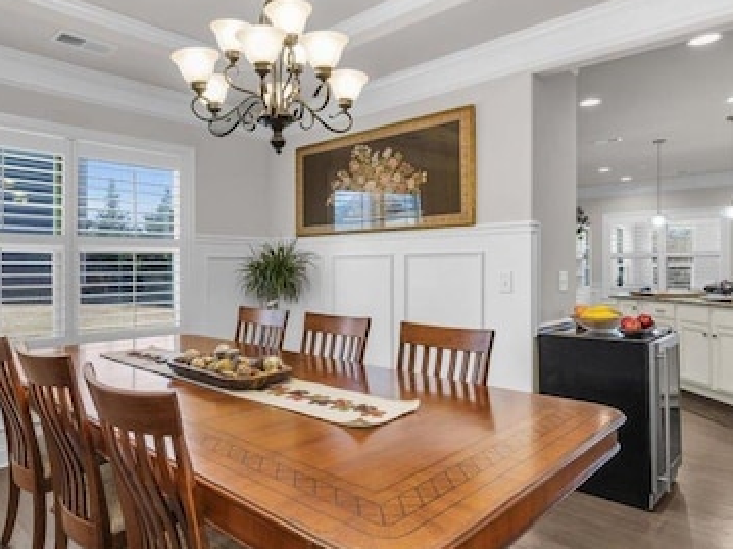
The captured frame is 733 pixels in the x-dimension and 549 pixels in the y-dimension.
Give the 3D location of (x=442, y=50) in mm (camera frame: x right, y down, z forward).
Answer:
(475, -1469, 3616)

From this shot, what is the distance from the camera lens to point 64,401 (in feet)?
5.53

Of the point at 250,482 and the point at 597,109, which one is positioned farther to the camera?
the point at 597,109

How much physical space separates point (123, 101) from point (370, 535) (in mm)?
3855

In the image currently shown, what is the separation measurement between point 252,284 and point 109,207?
1.35m

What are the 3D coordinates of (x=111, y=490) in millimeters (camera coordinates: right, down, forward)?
(-974, 813, 2101)

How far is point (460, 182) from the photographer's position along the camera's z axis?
3783mm

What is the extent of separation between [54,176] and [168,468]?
3.15 m

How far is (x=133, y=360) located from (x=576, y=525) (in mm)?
2323

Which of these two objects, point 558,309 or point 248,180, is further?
point 248,180

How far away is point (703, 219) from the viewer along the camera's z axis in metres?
9.38

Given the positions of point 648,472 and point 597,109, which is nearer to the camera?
point 648,472

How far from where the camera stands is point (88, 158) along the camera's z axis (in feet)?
12.6

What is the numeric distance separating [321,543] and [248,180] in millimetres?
4198

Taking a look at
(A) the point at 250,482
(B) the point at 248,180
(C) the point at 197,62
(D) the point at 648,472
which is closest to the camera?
(A) the point at 250,482

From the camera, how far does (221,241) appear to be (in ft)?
15.5

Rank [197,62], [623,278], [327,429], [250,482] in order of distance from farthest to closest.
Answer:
1. [623,278]
2. [197,62]
3. [327,429]
4. [250,482]

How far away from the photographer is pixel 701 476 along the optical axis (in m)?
3.69

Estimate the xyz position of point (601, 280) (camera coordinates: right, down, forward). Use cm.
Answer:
(410, 7, 1045)

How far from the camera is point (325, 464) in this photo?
1.43 metres

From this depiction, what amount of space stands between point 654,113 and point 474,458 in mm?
5003

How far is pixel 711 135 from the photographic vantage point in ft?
21.1

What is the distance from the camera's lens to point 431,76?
390cm
